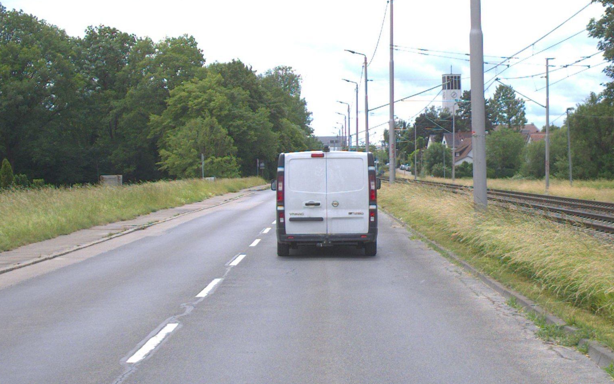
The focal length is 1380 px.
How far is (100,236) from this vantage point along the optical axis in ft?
109

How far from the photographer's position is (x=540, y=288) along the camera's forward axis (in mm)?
16698

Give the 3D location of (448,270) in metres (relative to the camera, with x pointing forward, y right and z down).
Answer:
(21.35, 2.19, 1.20)

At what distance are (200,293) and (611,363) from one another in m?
7.39

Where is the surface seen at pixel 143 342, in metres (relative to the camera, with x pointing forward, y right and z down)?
(12.52, -1.48, 1.35)

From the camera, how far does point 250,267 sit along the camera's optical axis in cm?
2215

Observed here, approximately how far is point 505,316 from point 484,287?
3.54 m

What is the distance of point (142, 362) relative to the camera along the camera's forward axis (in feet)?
36.7

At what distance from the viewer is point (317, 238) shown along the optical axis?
24.0m

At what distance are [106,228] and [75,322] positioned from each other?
2282 cm

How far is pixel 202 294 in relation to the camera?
17.4 m

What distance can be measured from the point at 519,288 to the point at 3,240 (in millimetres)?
14426

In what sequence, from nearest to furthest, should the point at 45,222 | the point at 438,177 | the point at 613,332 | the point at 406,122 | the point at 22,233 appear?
the point at 613,332
the point at 22,233
the point at 45,222
the point at 438,177
the point at 406,122

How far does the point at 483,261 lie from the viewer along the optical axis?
21765 mm

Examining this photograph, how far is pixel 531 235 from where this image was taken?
16.9 metres

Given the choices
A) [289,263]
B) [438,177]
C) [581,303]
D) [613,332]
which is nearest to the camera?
[613,332]

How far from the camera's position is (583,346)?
12069mm

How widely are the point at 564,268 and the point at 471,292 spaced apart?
302cm

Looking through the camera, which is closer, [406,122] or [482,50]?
[482,50]

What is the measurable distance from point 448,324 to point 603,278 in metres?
1.96

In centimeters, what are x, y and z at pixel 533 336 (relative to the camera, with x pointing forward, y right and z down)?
(1295, 214, 135)

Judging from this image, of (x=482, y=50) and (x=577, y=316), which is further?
(x=482, y=50)

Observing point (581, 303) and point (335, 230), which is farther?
point (335, 230)
